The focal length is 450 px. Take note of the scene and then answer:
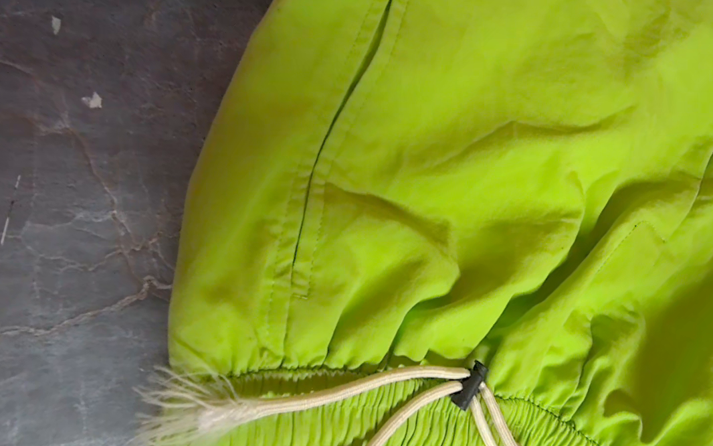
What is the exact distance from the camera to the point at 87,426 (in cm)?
19.8

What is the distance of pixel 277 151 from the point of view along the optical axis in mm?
183

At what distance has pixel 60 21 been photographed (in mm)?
198

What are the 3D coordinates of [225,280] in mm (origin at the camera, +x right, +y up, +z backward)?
(-48, -20, -178)

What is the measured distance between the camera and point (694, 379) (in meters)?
0.256

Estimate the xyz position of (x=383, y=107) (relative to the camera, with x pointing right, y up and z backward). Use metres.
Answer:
(0.013, 0.046, -0.197)

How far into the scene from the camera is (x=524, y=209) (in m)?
0.220

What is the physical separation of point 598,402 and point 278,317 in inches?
7.44

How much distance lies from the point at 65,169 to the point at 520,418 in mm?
235

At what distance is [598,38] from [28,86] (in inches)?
10.36

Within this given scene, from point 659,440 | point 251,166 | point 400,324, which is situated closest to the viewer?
point 251,166

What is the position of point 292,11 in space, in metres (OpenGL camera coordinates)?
(-0.024, 0.079, -0.188)

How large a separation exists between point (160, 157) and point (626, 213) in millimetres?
244

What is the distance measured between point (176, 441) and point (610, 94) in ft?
0.854

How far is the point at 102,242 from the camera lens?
20.0cm

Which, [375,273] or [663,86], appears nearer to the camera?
[375,273]

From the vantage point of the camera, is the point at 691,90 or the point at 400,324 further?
the point at 691,90

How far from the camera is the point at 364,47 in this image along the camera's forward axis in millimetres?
194

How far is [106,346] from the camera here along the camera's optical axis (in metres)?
0.200

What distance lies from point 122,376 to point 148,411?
18 mm

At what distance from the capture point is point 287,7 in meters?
0.187

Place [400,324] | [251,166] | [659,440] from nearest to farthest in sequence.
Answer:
[251,166] < [400,324] < [659,440]

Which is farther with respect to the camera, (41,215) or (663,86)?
(663,86)
